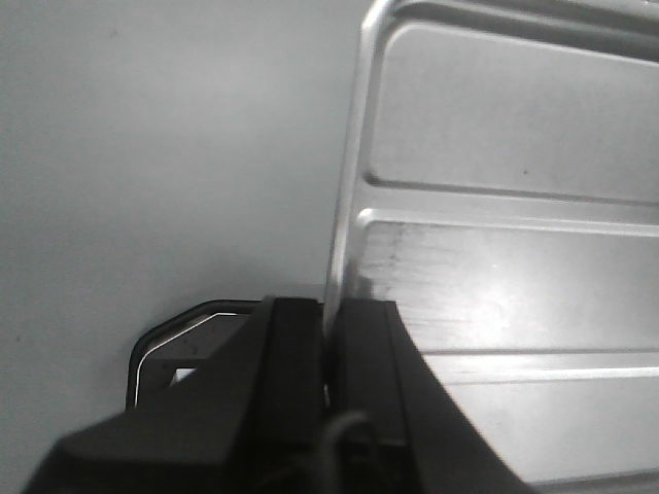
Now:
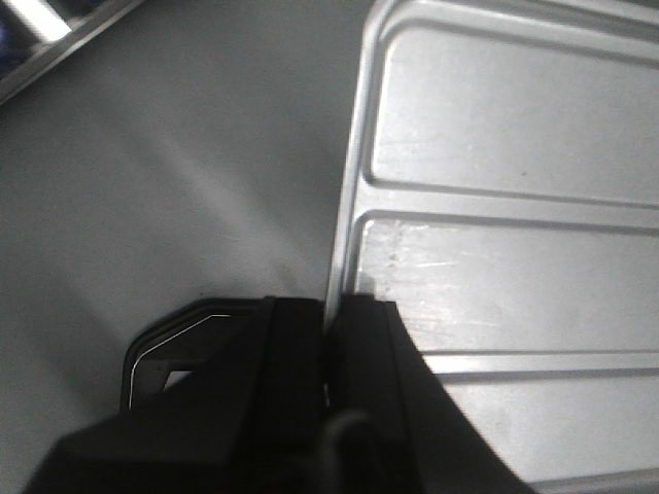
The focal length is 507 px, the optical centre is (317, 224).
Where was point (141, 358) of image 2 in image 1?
[147, 356]
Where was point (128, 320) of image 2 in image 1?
[133, 318]
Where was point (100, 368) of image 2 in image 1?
[106, 367]
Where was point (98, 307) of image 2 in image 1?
[103, 305]
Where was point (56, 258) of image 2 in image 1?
[61, 257]
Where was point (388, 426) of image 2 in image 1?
on the gripper
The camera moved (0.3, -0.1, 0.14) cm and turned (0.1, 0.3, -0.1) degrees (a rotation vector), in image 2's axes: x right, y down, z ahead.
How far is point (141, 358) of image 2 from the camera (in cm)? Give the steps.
Same point in image 1: (147, 356)
Lens distortion: small
Corrected for the turn = (147, 356) rotated by (-0.1, -0.3, 0.1) degrees = (144, 357)
Parallax in x = 144 - 141 = 3 px, too small to triangulate
Depth by eye ≈ 95.2 cm
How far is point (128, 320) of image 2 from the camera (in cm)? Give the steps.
Same point in image 1: (133, 318)
Lens distortion: small
Corrected for the turn = (133, 318) rotated by (-0.1, -0.3, 0.1) degrees = (130, 319)
Parallax in x = 130 - 128 = 2 px, too small to triangulate
Depth by eye ≈ 97.8 cm
